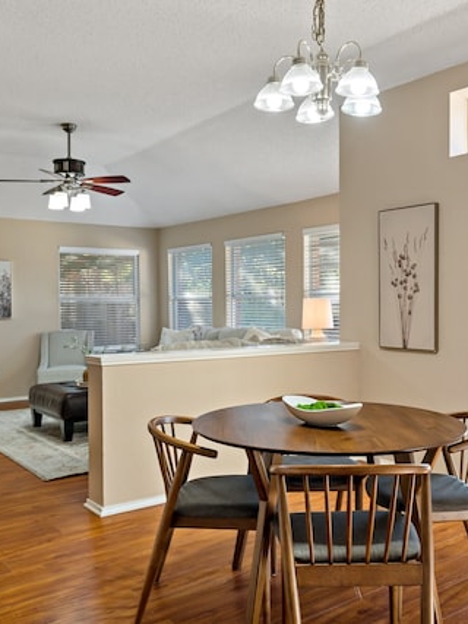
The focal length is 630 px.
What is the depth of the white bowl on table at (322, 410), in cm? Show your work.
Edge pixels: (281, 399), (361, 409)
Actual span ≈ 31.2 cm
Span in the image = √((361 − 281)² + (409 − 399)²) = 81 px
Depth = focal length × actual span / span in the image = 630 × 31.2 / 81 = 242.7 cm
